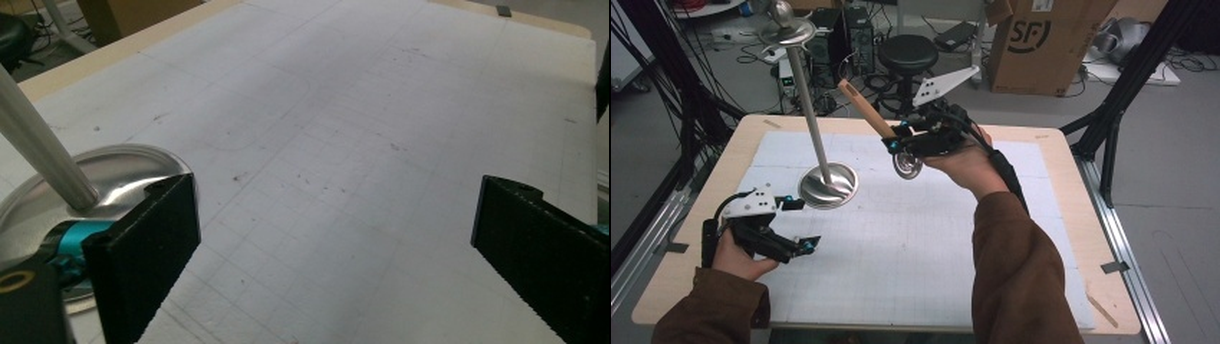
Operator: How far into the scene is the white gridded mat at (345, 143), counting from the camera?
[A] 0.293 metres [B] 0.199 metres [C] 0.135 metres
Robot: [A]
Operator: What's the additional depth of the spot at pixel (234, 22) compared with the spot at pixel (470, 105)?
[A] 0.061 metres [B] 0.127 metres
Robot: [B]
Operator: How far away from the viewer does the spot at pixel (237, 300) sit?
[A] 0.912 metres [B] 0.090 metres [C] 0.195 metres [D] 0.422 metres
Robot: [C]
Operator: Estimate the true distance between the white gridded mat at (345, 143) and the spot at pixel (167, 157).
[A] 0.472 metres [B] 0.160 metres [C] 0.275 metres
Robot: [B]
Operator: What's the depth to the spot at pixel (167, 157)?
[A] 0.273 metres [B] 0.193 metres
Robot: [A]
